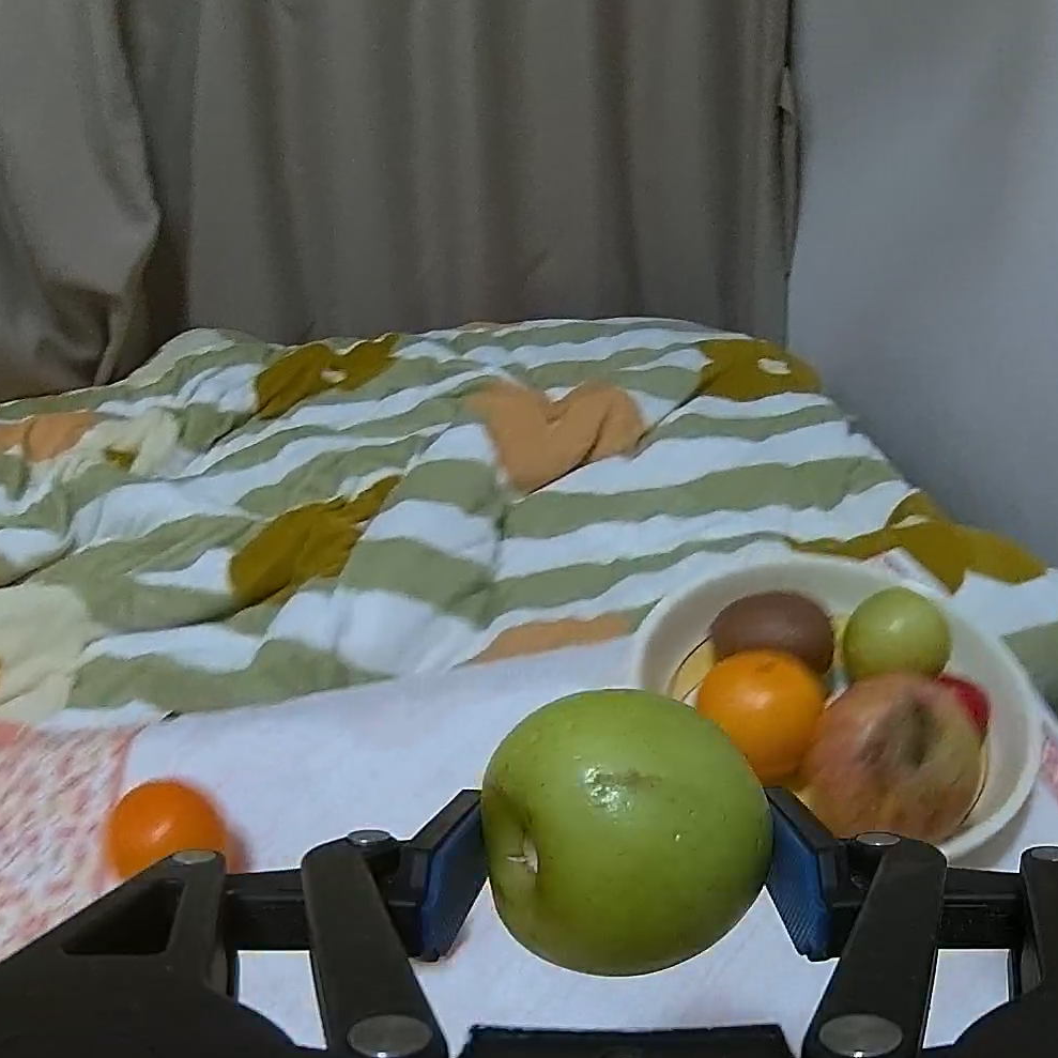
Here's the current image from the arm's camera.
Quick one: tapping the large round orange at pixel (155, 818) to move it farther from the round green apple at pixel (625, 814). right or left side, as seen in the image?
right

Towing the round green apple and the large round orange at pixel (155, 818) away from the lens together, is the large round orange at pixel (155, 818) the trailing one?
no

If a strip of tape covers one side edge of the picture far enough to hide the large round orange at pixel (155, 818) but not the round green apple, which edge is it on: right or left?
left

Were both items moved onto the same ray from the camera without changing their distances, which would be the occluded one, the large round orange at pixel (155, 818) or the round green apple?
the large round orange

